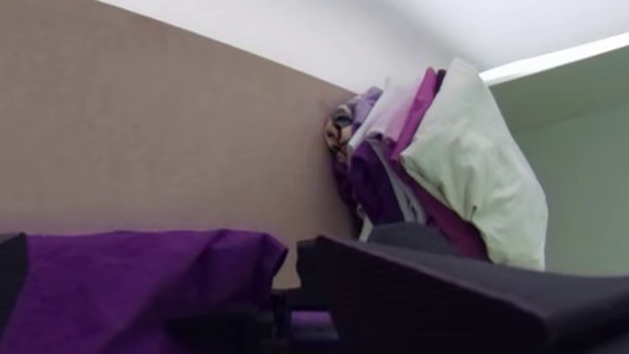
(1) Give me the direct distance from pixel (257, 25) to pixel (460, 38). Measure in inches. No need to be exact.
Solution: 19 in
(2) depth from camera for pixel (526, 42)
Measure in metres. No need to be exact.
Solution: 0.96 m
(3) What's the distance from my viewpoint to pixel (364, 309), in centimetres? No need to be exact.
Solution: 10 cm
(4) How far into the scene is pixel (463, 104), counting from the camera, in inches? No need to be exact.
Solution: 23 in
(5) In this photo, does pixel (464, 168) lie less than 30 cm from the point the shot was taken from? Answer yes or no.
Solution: No
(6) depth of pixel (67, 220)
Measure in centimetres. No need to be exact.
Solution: 35 cm
